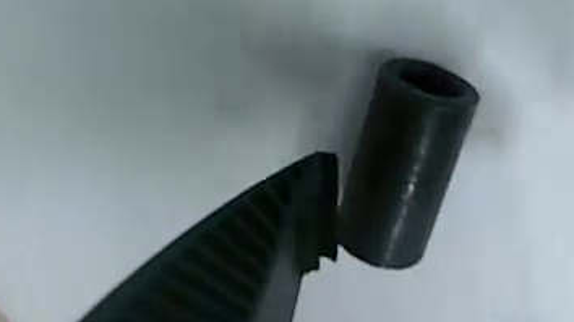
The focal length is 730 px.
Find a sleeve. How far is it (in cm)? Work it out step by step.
Pixel: (406, 161)
Edges: (369, 263), (435, 65)
Size in the image = √((435 − 369)² + (263 − 65)²) = 209 px
Actual size ≈ 3.6 cm
Depth = focal length × actual size ÷ size in the image = 730 × 3.6 ÷ 209 = 12.6 cm
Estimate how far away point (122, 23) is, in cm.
12.1
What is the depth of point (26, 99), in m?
0.13
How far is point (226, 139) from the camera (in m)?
0.13
